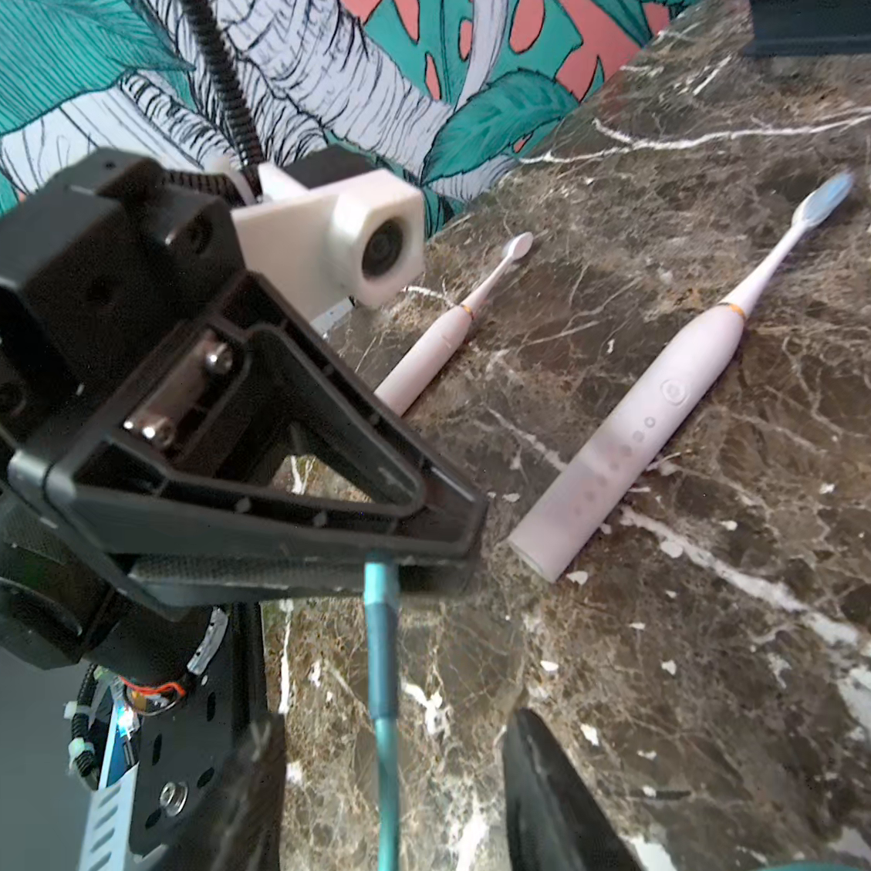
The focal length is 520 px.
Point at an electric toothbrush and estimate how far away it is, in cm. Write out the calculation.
Position in the image: (614, 456)
Endpoints: (527, 564), (848, 172)
Span in pixels = sqrt((848 - 527)^2 + (564 - 172)^2) = 507 px
True span: about 21.2 cm
Depth = focal length * true span / span in pixels = 520 * 21.2 / 507 = 21.7 cm
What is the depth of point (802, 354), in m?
0.212
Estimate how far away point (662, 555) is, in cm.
19.7
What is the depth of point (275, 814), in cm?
8.3
